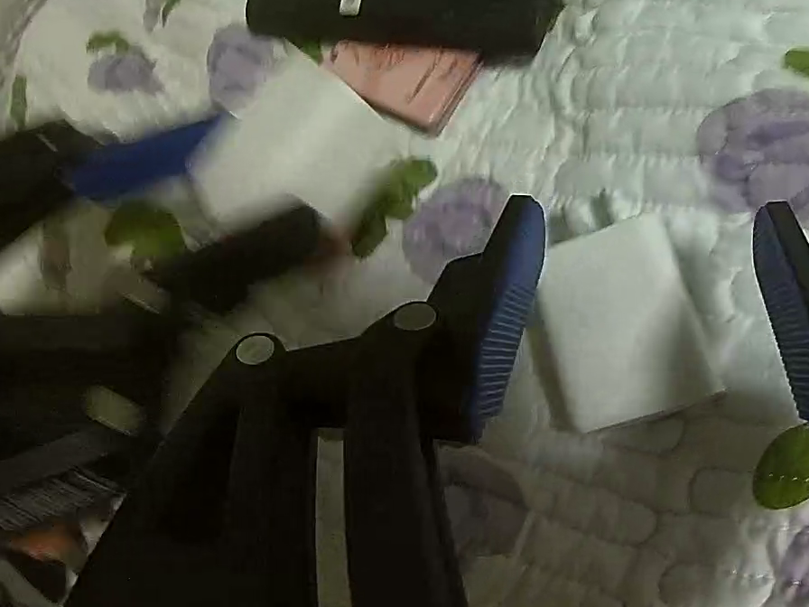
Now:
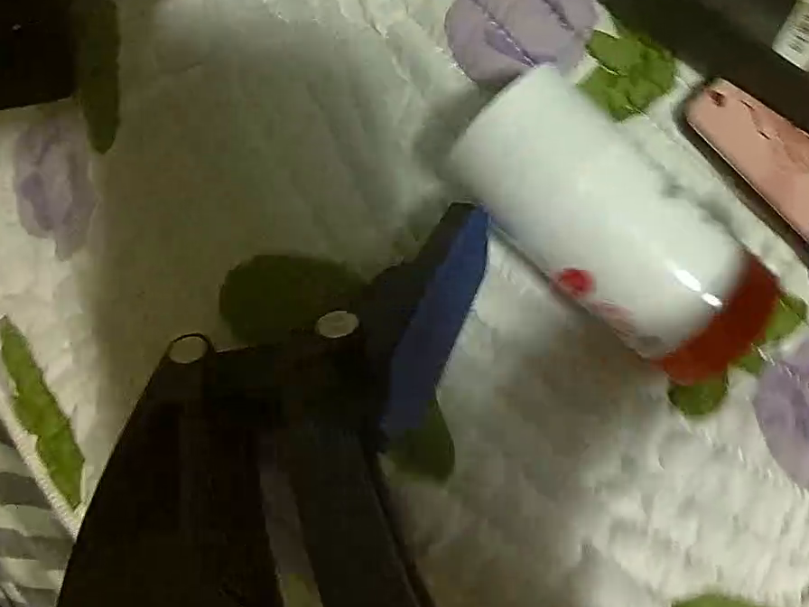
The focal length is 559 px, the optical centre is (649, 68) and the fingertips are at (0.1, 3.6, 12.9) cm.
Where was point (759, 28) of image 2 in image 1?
[335, 4]
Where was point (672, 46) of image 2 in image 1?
[317, 38]
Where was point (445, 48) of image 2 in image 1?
[210, 104]
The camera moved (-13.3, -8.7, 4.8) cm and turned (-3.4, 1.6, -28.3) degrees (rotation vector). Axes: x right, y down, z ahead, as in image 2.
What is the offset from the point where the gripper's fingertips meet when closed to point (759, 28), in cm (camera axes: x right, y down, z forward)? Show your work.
Same point in image 1: (335, 4)
Lens distortion: too large to triangulate
Estimated depth ≈ 14.6 cm
Right of the camera = (x - centre x) · depth / focal length = (759 - 649) · 14.6 / 559 = 2.9 cm
Down from the camera = (y - centre y) · depth / focal length = (28 - 68) · 14.6 / 559 = -1.0 cm
Offset = (right, down, depth) - fingertips = (2.9, -1.0, 14.6) - (0.1, 3.6, 12.9) = (2.8, -4.6, 1.7) cm
Would closing now pinch that exact spot? no
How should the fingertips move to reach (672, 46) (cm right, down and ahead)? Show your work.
Same point in image 1: (317, 38)
Lens distortion: too large to triangulate
Estimated depth ≈ 15.6 cm
Right of the camera = (x - centre x) · depth / focal length = (672 - 649) · 15.6 / 559 = 0.6 cm
Down from the camera = (y - centre y) · depth / focal length = (46 - 68) · 15.6 / 559 = -0.6 cm
Offset = (right, down, depth) - fingertips = (0.6, -0.6, 15.6) - (0.1, 3.6, 12.9) = (0.5, -4.2, 2.7) cm
Would closing now pinch that exact spot? no
